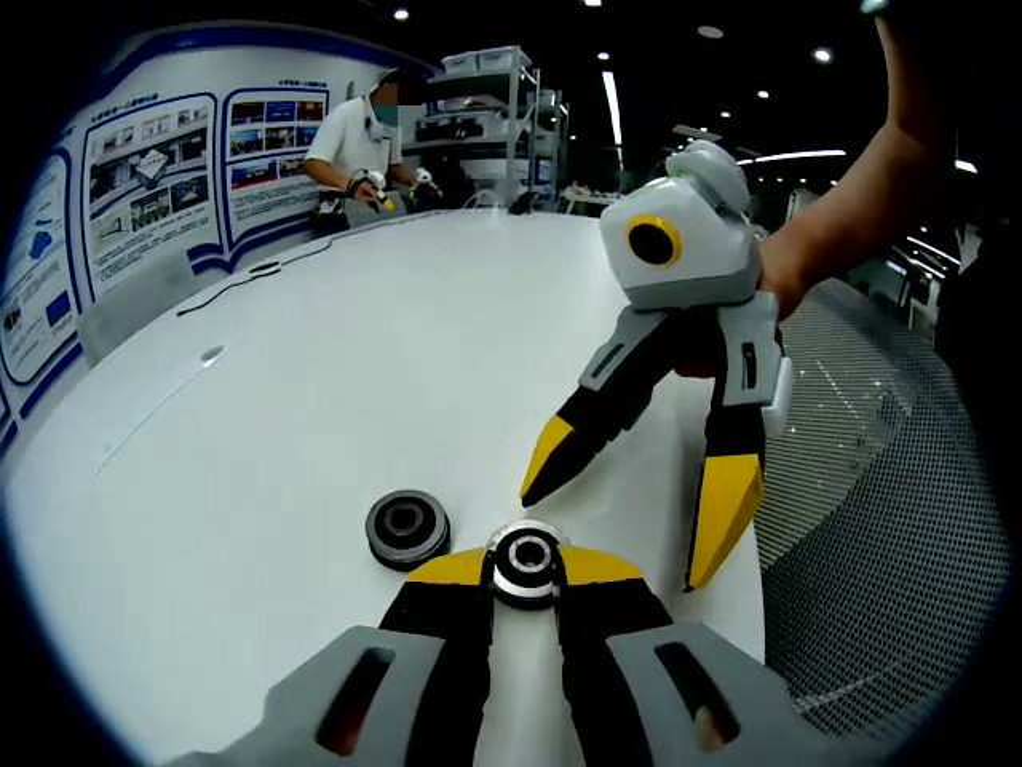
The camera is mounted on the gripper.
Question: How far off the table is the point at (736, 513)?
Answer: about 76 mm

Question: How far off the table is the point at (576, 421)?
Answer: about 47 mm

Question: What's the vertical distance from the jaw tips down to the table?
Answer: about 43 mm

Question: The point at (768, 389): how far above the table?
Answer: about 102 mm

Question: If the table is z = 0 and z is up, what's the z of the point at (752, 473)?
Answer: about 85 mm

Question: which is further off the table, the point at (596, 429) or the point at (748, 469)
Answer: the point at (748, 469)

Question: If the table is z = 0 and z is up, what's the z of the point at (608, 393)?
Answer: about 58 mm

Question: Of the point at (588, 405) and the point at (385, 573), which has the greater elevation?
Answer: the point at (588, 405)

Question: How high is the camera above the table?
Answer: about 158 mm

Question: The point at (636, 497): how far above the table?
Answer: about 0 mm

